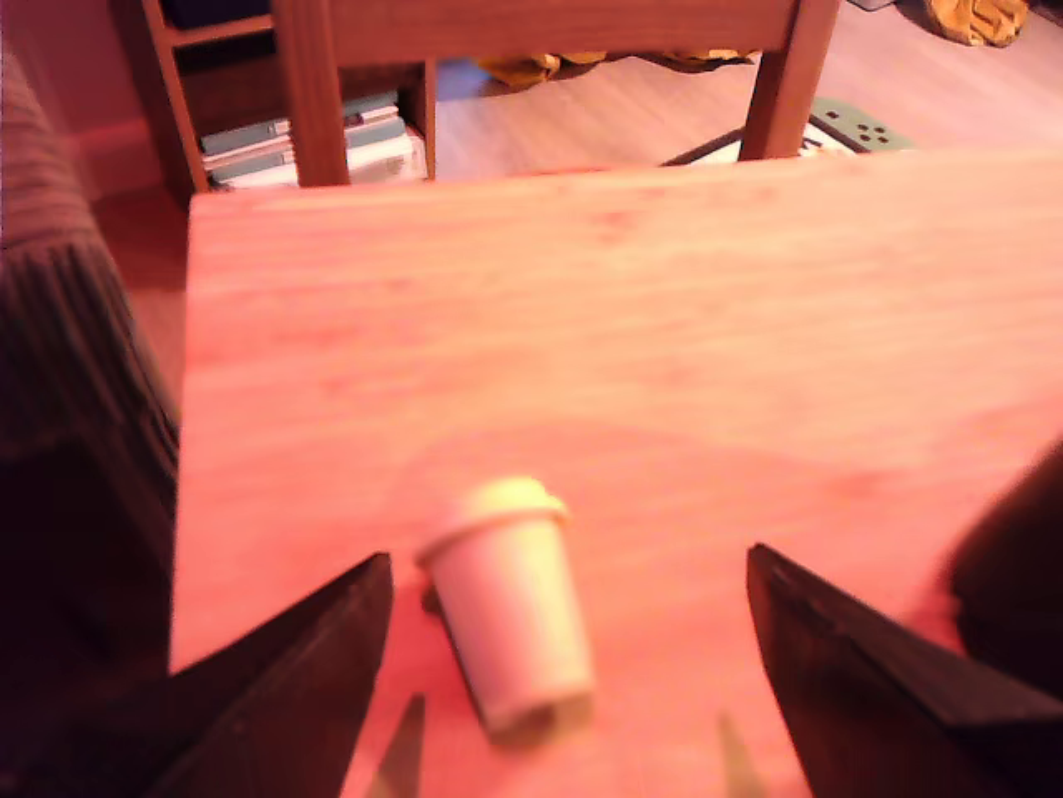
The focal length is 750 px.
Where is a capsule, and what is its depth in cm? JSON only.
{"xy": [507, 602], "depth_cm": 15.2}
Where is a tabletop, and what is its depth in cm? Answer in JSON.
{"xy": [700, 351], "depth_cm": 24.4}
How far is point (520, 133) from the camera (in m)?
1.574
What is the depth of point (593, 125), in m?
1.621
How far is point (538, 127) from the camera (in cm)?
159.5
